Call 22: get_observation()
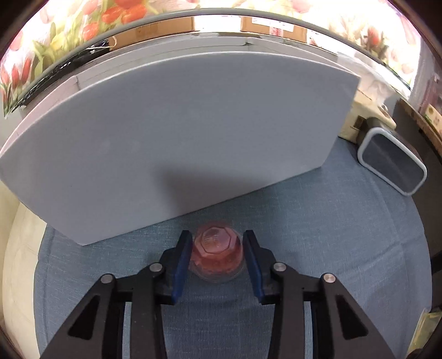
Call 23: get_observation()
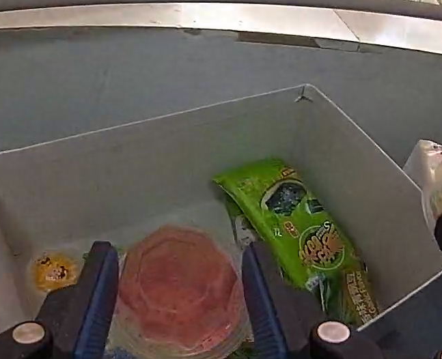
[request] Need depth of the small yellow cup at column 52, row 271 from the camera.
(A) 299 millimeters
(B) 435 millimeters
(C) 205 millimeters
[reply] A
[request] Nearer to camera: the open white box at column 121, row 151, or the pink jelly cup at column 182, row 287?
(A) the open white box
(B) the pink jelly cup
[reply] B
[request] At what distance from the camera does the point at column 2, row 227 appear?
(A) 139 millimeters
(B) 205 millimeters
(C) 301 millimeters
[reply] C
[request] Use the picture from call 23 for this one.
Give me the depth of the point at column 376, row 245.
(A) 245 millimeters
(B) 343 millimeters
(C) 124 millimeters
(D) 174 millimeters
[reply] B
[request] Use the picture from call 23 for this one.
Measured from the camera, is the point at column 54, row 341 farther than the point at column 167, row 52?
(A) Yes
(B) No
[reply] B
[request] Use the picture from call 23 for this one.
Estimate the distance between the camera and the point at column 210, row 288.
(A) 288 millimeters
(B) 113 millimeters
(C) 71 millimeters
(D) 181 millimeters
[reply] B
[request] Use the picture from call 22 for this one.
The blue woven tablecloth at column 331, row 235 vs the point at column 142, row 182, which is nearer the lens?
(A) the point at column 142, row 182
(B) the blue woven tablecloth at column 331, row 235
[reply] A
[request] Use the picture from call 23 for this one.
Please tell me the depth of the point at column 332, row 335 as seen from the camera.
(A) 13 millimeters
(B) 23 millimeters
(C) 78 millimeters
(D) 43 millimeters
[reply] C
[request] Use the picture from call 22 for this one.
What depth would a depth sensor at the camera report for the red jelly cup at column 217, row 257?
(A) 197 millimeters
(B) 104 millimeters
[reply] B
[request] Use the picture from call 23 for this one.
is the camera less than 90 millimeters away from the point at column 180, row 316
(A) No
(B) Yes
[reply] A
